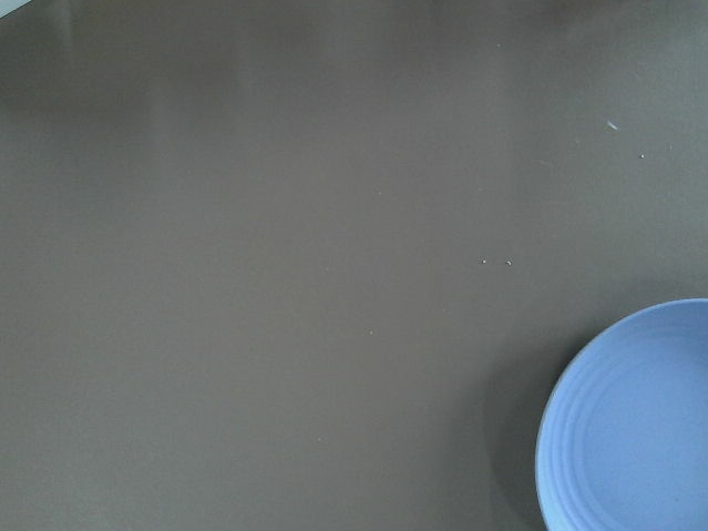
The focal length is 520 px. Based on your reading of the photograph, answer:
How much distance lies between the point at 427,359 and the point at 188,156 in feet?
0.724

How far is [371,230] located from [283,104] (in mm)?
108

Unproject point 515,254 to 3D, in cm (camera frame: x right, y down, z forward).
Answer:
(11.6, -0.8, 37.0)

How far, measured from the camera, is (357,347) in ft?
1.204

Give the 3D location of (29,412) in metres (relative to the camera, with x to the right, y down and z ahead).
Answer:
(-0.227, 0.103, 0.360)

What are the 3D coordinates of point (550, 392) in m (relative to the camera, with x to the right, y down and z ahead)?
(0.142, 0.093, 0.373)

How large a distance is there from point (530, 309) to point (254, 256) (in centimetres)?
20.1

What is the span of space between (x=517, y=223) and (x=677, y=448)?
204 millimetres

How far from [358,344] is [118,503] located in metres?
0.204

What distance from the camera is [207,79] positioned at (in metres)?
0.360

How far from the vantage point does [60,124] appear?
1.172 ft

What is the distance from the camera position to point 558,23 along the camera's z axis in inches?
14.50

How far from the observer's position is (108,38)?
0.357 meters

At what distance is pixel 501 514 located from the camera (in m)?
0.373

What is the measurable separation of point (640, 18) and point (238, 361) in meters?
0.380

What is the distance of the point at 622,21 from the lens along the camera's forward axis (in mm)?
370

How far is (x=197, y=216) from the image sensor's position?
1.187 ft

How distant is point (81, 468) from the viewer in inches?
14.23
